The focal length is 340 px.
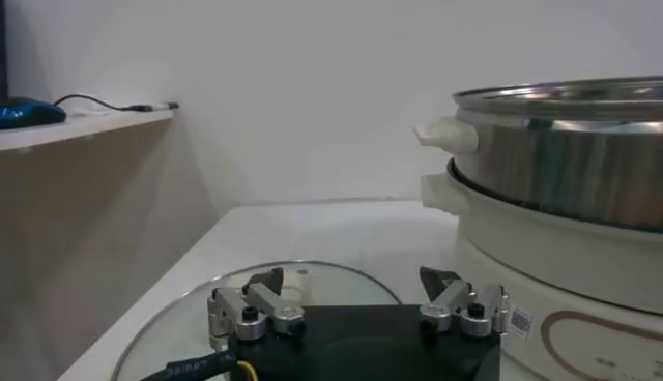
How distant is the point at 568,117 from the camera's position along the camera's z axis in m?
0.207

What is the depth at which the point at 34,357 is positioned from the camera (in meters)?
0.963

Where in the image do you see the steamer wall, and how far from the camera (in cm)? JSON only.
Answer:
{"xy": [559, 155], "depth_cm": 21.3}

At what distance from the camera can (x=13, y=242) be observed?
0.838 m

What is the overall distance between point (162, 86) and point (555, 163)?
2.281 ft

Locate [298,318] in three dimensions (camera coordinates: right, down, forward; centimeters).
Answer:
(-1.5, 5.6, 15.7)

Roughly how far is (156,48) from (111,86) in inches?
5.20

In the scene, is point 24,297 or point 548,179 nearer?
point 548,179

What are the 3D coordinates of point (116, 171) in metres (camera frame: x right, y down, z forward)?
(-0.473, -0.055, 0.747)

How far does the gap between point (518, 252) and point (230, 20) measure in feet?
2.011

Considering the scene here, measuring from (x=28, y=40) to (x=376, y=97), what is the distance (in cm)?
70.1

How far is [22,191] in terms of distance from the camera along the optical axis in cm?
78.5

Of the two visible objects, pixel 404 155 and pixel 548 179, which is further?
pixel 404 155

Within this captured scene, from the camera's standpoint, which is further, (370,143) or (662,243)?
(370,143)

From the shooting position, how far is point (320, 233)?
1.877ft

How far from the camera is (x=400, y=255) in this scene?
483mm

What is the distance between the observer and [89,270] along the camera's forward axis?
2.770 feet

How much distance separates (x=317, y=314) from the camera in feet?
0.569
